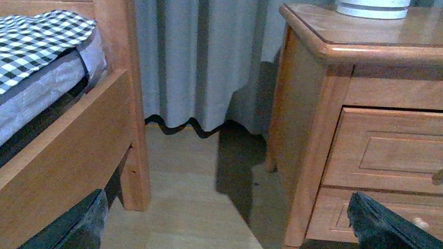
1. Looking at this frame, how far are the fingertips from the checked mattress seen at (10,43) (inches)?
approx. 15.1 in
